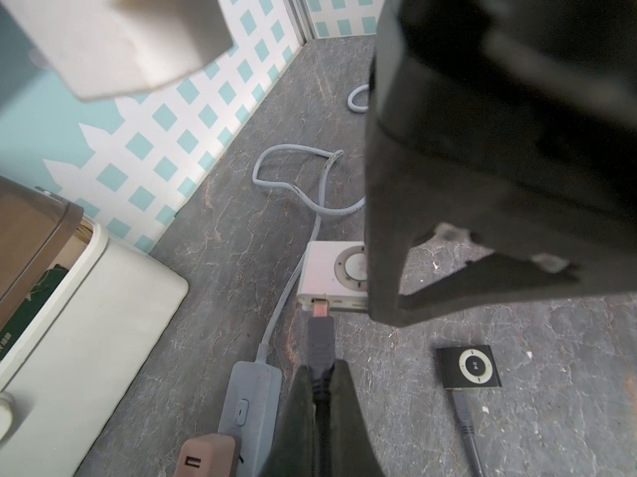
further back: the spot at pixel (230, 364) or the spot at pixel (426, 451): The spot at pixel (230, 364).
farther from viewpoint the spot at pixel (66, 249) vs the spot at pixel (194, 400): The spot at pixel (194, 400).
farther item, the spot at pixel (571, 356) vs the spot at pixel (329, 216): The spot at pixel (329, 216).
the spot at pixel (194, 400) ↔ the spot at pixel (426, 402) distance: 23.6 centimetres.
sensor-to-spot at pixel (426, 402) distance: 22.1 centimetres.
